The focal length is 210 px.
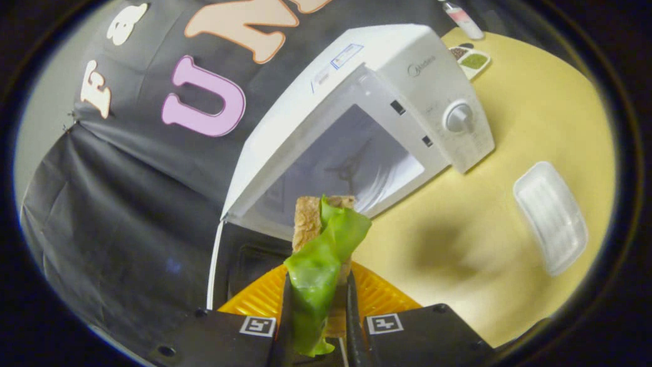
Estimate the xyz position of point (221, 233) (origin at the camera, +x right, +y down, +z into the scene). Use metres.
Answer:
(-0.165, 0.091, 0.281)

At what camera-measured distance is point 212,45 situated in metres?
0.36

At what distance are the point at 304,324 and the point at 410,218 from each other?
295mm

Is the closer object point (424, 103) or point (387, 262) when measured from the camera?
point (424, 103)

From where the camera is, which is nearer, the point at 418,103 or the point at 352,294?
the point at 352,294

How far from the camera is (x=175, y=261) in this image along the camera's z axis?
0.67 meters

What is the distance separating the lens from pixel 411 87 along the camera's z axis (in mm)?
157

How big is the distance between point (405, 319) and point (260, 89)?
24.56 inches

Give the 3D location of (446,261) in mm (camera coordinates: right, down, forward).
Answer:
(184, 133, 245)

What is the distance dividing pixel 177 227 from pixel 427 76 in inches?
38.14

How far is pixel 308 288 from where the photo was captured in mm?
97

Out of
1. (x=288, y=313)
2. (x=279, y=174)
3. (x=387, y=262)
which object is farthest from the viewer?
(x=387, y=262)

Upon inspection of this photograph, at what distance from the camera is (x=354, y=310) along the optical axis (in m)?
0.08

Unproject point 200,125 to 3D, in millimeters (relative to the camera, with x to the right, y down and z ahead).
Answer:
(-416, -221, 554)

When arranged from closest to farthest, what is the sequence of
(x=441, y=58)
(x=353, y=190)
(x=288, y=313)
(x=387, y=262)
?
(x=288, y=313) → (x=441, y=58) → (x=387, y=262) → (x=353, y=190)

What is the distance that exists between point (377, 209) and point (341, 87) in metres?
0.26

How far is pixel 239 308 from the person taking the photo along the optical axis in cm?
7.4

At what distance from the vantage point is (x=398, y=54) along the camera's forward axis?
13.2cm

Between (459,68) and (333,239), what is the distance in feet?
0.71

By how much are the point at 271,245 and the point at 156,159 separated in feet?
2.33

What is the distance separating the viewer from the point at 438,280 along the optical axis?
0.781 feet

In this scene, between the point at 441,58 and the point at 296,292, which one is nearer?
the point at 296,292

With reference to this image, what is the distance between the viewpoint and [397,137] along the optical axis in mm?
240
